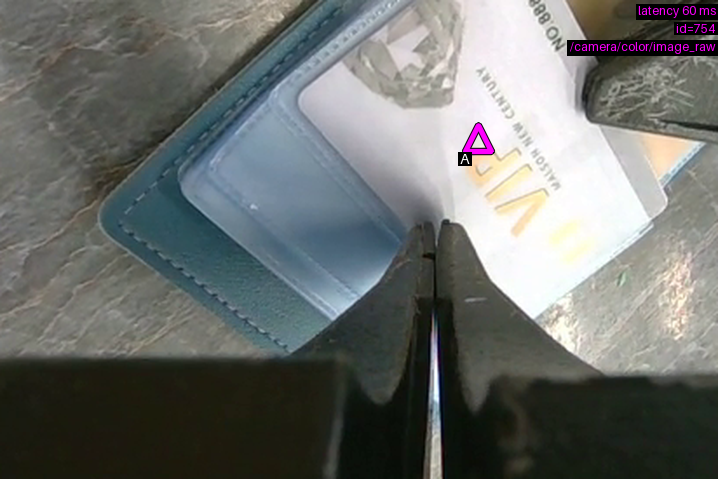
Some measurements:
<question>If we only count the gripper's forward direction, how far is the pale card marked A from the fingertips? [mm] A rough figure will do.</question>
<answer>Still 15 millimetres.</answer>
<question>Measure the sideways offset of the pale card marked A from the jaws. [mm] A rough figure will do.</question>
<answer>Approximately 9 millimetres to the right.</answer>
